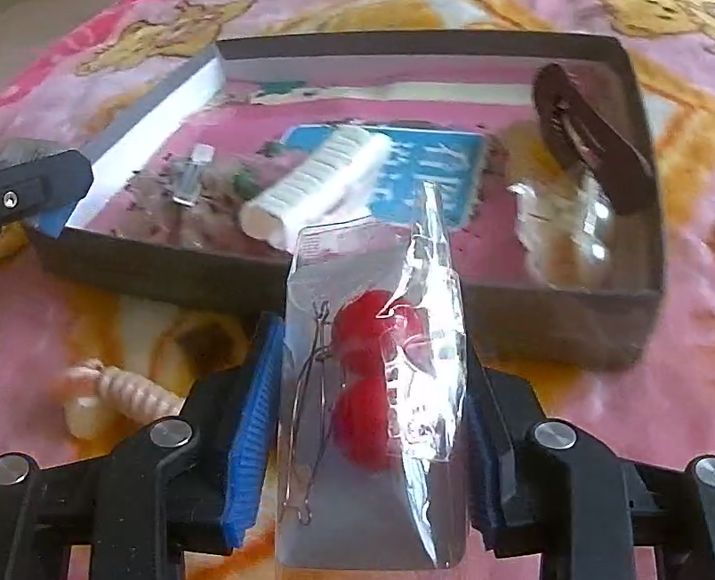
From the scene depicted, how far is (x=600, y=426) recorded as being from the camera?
0.171 metres

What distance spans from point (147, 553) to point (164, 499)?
12mm

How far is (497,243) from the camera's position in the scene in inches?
9.20

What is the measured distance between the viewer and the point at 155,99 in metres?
0.338

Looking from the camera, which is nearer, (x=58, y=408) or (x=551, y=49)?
(x=58, y=408)

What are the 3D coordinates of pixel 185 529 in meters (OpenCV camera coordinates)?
(-0.024, 0.035, 0.070)

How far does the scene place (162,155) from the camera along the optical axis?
13.43 inches

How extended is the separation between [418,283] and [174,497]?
61 millimetres

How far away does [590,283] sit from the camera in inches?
7.55

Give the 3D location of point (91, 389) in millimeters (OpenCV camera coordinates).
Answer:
(-107, 44, 201)

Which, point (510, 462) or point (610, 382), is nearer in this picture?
point (510, 462)

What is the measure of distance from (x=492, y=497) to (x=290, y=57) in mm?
371

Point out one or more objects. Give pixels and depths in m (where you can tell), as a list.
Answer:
- blue printed card (421, 172)
- clear packet (376, 394)
- dark brown barrette (590, 137): 0.223 m

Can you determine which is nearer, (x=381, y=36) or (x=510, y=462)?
(x=510, y=462)

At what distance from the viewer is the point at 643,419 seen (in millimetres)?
166

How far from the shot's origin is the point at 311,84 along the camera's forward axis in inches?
14.88

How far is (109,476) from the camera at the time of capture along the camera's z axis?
71 millimetres
